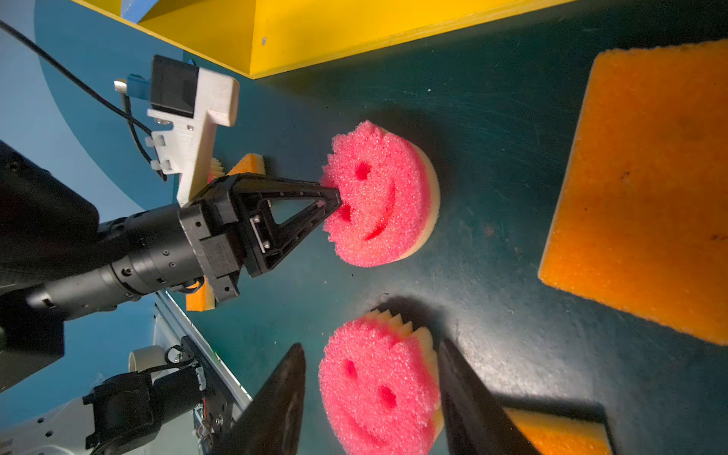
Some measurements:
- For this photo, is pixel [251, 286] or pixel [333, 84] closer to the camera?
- Pixel [333, 84] is nearer the lens.
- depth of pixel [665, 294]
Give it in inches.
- About 4.5 inches from the camera.
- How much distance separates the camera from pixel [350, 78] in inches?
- 10.2 inches or so.
